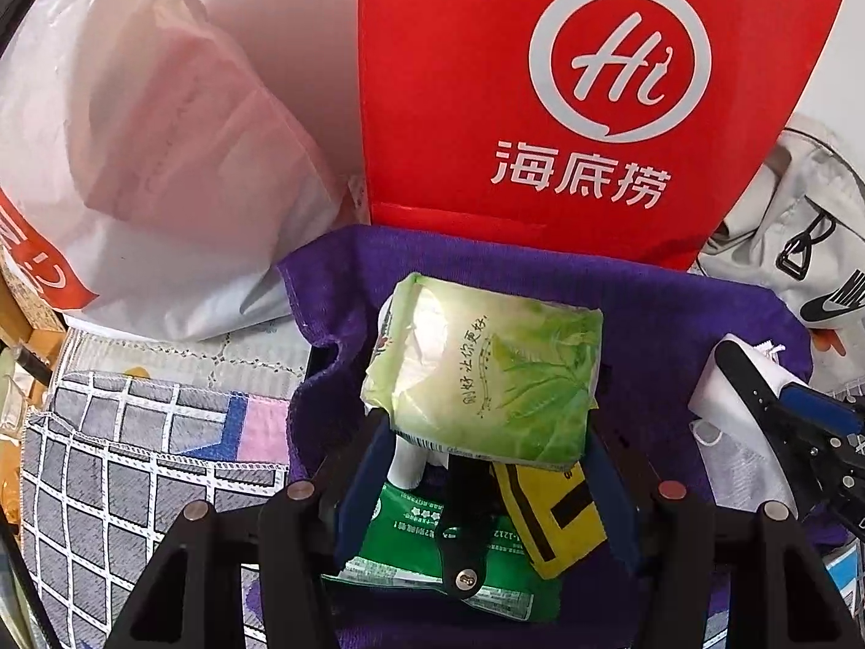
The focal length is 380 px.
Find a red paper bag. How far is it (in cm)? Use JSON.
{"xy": [581, 72], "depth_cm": 13.2}
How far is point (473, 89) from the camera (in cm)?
14.1
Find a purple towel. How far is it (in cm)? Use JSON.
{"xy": [663, 318], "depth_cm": 24.4}
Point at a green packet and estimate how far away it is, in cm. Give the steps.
Location: (472, 371)
Opposite edges: (374, 351), (593, 396)
Apparent span = √((593 − 374)² + (396 − 351)²) = 224 px
Real span ≈ 7.2 cm
Distance from the camera = focal length × real span ÷ apparent span = 380 × 7.2 ÷ 224 = 12.2 cm
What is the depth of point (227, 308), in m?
0.163
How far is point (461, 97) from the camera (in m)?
0.145
